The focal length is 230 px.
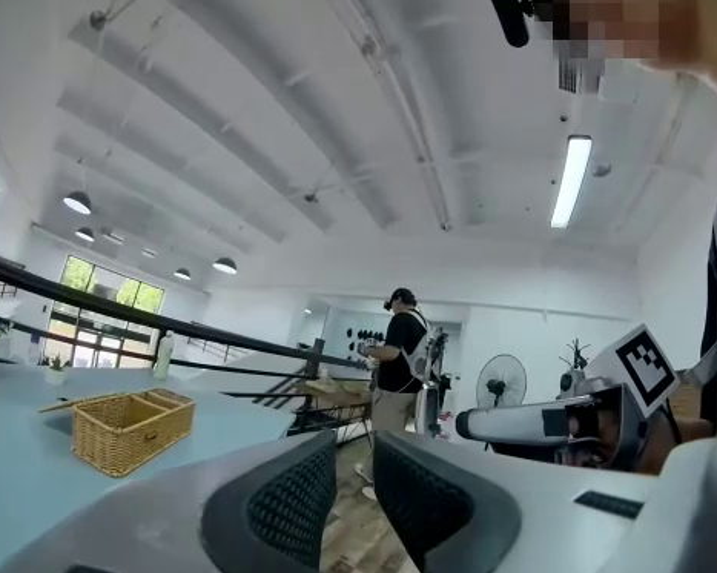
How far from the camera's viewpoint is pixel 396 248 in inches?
167.27

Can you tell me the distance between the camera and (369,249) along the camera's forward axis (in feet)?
14.92

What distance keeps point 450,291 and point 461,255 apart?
0.63m

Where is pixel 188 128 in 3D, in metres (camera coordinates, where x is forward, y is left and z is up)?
(2.815, 2.602, 2.553)

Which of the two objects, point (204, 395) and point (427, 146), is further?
point (427, 146)

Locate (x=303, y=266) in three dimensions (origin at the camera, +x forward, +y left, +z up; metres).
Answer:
(5.241, 1.260, 0.470)

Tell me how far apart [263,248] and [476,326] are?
218.31 inches

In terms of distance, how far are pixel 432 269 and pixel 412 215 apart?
3.533 feet

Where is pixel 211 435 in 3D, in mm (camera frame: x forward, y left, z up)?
(489, 407, -398)

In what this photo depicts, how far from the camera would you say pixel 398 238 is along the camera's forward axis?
431.9 cm

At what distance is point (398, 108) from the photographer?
2084 millimetres

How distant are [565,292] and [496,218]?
4.824 ft

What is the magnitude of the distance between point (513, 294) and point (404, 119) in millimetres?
2627

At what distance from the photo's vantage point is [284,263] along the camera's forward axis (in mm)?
5579

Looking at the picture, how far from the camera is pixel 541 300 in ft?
8.93

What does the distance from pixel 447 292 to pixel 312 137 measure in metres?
2.88

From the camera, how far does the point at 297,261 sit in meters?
5.40

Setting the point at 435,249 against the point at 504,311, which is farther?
the point at 435,249

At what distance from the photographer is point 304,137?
302.9 centimetres

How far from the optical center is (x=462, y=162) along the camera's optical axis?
2.48 meters

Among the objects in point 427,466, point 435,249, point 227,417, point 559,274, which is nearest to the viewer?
point 427,466

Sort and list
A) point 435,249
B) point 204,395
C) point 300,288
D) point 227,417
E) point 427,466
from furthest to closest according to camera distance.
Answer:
point 300,288, point 435,249, point 204,395, point 227,417, point 427,466

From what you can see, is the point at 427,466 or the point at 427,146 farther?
the point at 427,146
